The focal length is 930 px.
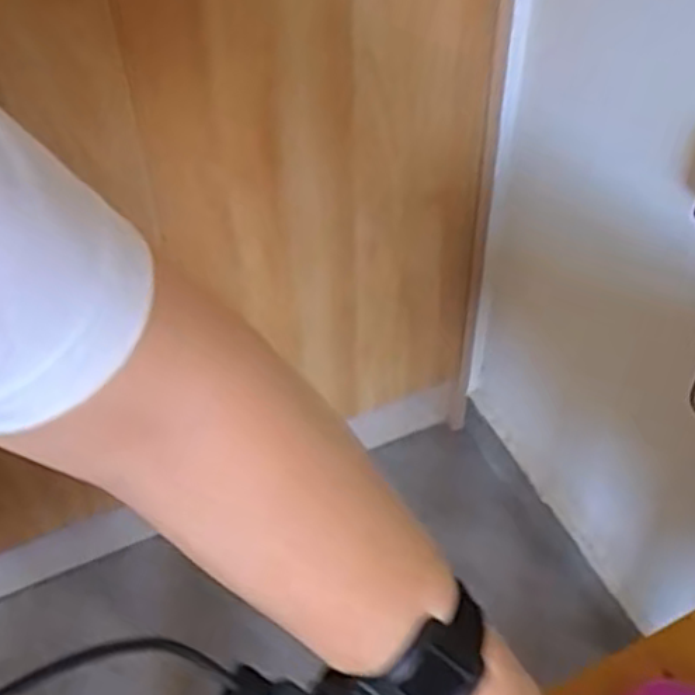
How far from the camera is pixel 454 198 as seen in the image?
108.6cm

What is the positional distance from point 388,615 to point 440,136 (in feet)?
2.437

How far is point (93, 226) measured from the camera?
284mm

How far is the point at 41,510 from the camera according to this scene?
110.4cm

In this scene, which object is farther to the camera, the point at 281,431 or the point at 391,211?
the point at 391,211

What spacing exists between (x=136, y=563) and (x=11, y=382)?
1049 mm

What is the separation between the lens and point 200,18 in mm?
828

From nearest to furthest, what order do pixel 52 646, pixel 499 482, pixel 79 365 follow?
pixel 79 365
pixel 52 646
pixel 499 482

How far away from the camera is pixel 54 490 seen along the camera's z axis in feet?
3.563

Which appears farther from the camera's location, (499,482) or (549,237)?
(499,482)

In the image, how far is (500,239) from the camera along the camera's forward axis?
119.5cm

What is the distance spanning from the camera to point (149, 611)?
1.242 m

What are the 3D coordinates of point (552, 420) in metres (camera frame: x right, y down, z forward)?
(0.277, 0.098, 1.241)

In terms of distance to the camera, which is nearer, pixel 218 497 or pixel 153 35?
pixel 218 497

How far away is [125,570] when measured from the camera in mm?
1260

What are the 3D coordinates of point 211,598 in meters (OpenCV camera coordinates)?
(-0.181, 0.335, 1.238)

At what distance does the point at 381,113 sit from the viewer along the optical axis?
953mm

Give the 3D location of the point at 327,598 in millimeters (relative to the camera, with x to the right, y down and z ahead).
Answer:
(-7, 94, 344)

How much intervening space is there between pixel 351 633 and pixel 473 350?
3.325ft

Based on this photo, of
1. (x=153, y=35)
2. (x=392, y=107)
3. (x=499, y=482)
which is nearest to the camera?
(x=153, y=35)

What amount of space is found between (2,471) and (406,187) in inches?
21.50

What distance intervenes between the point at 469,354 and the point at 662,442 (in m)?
0.366

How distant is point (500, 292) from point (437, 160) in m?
0.278
